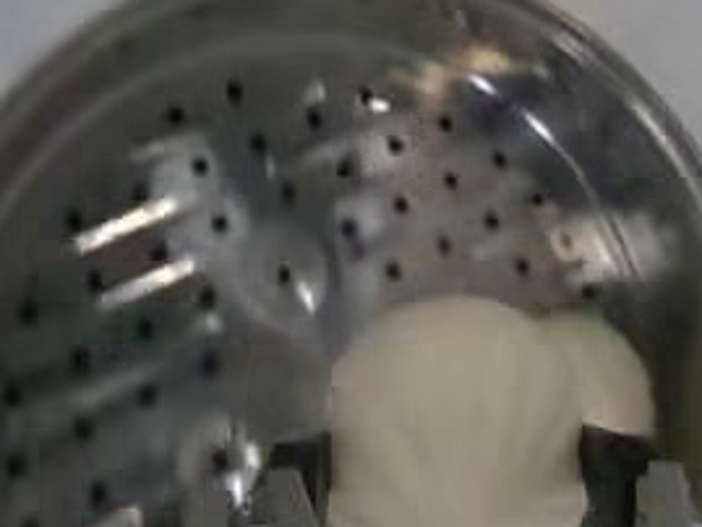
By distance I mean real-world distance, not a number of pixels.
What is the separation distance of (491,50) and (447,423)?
6.11 inches

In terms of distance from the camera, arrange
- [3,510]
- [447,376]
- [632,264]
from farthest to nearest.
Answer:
[632,264], [3,510], [447,376]

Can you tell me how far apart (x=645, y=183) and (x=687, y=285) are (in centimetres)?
4.2

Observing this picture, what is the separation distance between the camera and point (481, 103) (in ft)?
1.16

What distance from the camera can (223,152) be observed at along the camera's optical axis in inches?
13.22

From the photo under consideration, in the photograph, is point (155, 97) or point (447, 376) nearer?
point (447, 376)

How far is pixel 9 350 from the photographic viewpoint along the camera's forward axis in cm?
31.0

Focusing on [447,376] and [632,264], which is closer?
[447,376]

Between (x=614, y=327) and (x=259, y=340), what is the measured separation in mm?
142

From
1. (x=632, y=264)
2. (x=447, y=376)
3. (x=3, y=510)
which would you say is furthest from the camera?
(x=632, y=264)

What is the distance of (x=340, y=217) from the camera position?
0.35 metres

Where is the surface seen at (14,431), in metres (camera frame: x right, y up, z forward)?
(-0.114, -0.058, 0.308)

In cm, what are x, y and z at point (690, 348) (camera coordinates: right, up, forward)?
(12.9, -3.2, 31.9)

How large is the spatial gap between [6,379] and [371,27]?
7.12 inches

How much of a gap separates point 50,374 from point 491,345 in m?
0.16

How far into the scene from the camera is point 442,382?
0.23 m

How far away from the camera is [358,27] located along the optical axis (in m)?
0.33

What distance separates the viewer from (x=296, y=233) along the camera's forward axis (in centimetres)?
34.1

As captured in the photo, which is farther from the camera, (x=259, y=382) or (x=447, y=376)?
(x=259, y=382)

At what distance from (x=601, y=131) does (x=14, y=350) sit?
0.749ft

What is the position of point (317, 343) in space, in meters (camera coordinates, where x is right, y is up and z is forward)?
(-0.012, -0.031, 0.339)

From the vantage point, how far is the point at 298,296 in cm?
33.9

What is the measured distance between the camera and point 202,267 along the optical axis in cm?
33.0
